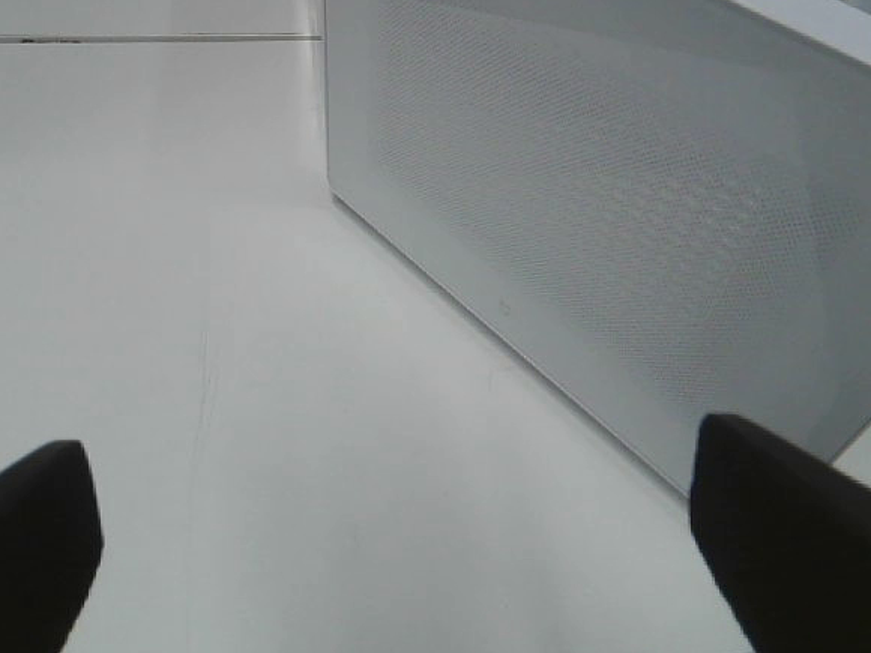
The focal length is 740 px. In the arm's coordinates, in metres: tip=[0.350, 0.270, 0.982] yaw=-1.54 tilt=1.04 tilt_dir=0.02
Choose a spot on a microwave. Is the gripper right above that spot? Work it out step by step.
Microwave: pixel (598, 197)
Where the gripper would land: below the image
Gap right in the image ≈ 0.096 m
Gap up in the image ≈ 0.198 m
Image right, in the arm's axes = (cos(yaw), sin(yaw)) = (cos(-1.54), sin(-1.54)) = (0.031, -1.000)
Image up, in the arm's axes = (-sin(yaw), cos(yaw)) = (1.000, 0.031)
Move = gap right × image right + gap up × image up = 0.096 × (0.031, -1.000) + 0.198 × (1.000, 0.031) = (0.201, -0.090) m
New position = tip + move = (0.350, 0.270) + (0.201, -0.090) = (0.551, 0.180) m
Length of the move = √(0.201² + (-0.090)²) = 0.220 m
Lined up (within 0.02 m)? 0.220 ≥ 0.02, so no
